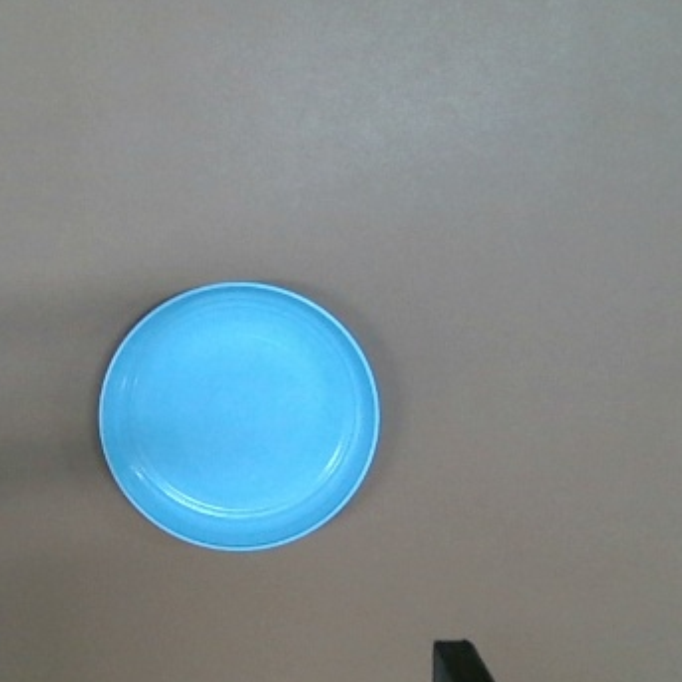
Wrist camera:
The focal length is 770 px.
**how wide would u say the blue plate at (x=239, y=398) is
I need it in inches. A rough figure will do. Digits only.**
8

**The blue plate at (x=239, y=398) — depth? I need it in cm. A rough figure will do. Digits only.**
56

